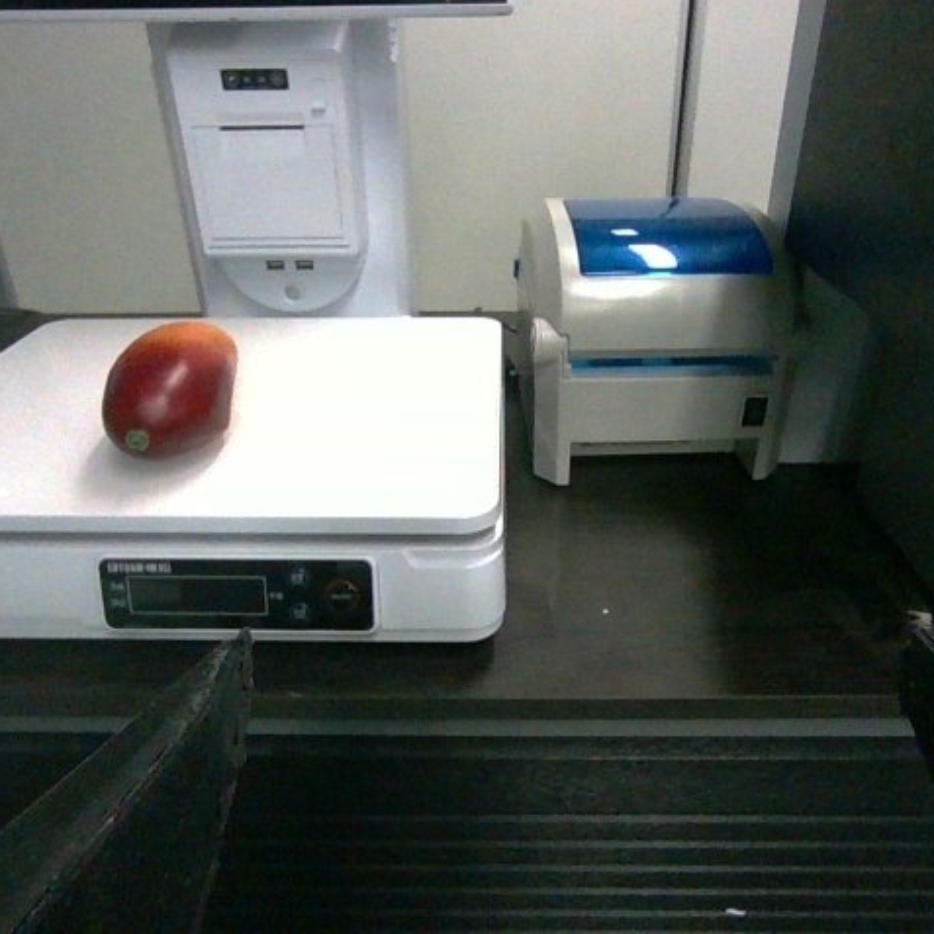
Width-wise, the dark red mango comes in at 2.4 in.
